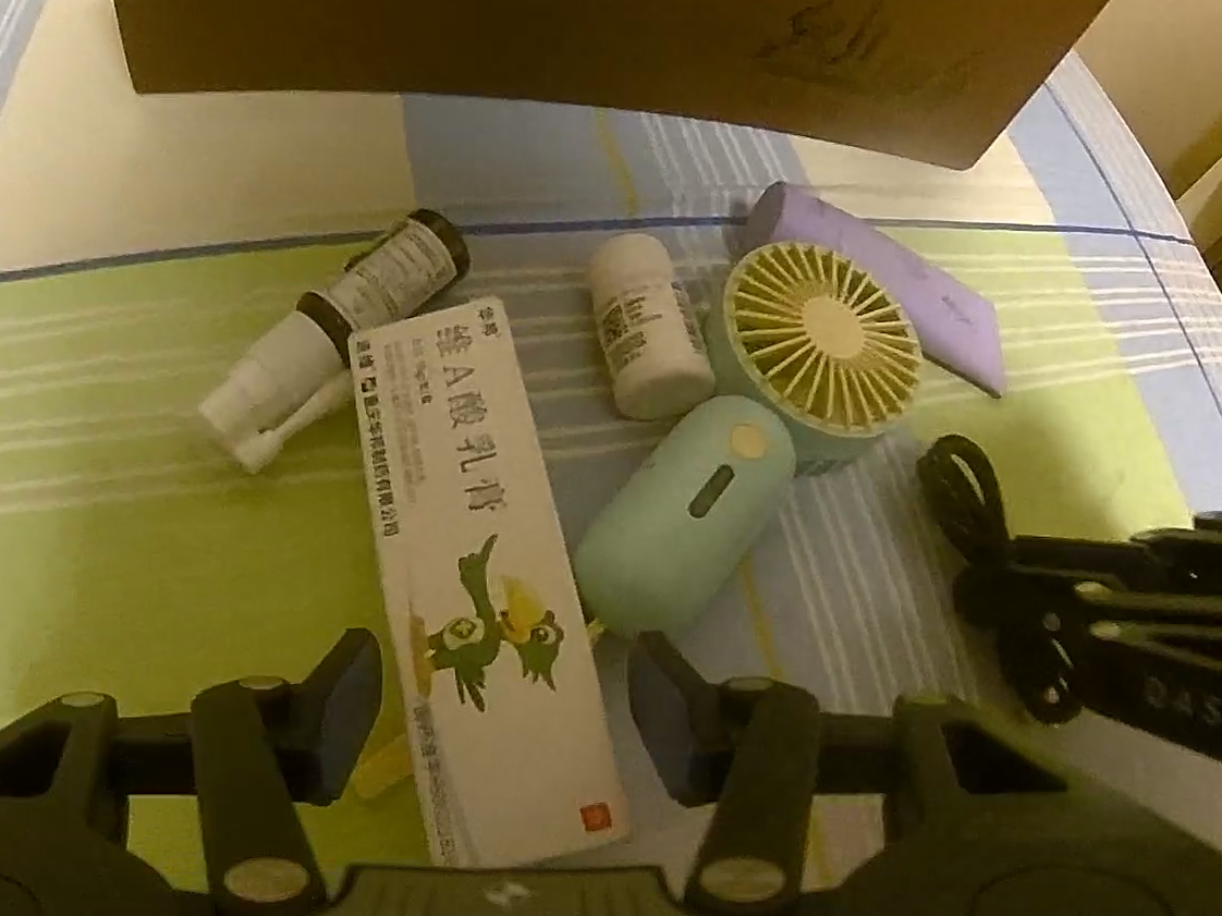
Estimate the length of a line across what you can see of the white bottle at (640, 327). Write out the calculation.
True size ~ 2.6 cm
Endpoints: (600, 341), (692, 310)
Size in pixels = sqrt((692 - 600)**2 + (341 - 310)**2) = 97 px
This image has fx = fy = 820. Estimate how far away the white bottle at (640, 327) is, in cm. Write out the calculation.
Depth = focal length * true size / size in pixels = 820 * 2.6 / 97 = 22.0 cm
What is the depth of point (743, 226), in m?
0.26
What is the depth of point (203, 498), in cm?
19.4
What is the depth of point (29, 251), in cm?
21.2
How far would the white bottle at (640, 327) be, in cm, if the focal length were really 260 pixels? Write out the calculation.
Depth = focal length * true size / size in pixels = 260 * 2.6 / 97 = 7.0 cm
